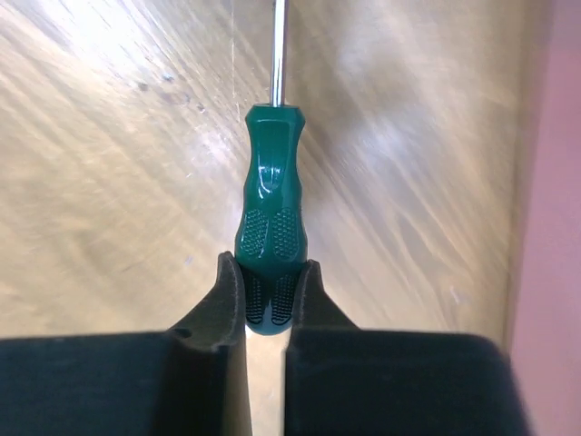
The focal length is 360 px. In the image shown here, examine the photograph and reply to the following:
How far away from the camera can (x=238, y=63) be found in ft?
0.481

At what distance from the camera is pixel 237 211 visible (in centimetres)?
17.8

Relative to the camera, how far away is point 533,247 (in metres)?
0.183

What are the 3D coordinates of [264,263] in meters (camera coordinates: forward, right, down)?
(0.122, -0.010, 0.015)

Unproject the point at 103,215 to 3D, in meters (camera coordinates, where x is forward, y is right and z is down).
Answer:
(0.181, -0.097, -0.002)

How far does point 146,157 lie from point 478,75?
0.492 feet

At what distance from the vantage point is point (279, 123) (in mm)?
114

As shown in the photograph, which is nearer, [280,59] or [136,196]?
[280,59]

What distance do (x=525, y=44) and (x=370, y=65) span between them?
0.061 meters

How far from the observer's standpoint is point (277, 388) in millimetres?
240

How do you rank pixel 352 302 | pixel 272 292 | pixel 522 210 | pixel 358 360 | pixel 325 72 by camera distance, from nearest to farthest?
pixel 358 360 < pixel 272 292 < pixel 325 72 < pixel 522 210 < pixel 352 302

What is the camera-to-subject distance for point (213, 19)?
0.457 feet

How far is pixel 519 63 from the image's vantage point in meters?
0.143

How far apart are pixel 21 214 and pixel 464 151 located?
0.726 feet

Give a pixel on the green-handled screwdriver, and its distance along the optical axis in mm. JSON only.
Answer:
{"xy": [272, 191], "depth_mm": 119}

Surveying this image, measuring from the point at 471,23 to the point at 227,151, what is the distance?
0.370 feet

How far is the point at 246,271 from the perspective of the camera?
12.7 centimetres

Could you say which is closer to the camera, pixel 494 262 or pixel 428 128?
pixel 428 128
